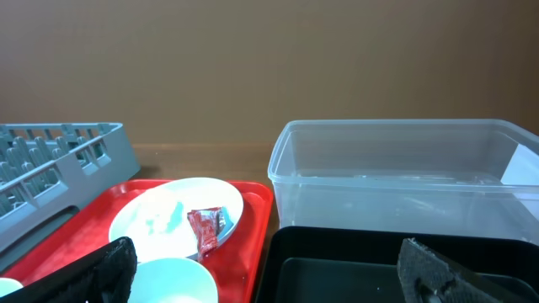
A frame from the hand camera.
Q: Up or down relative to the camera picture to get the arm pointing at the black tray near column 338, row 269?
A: Down
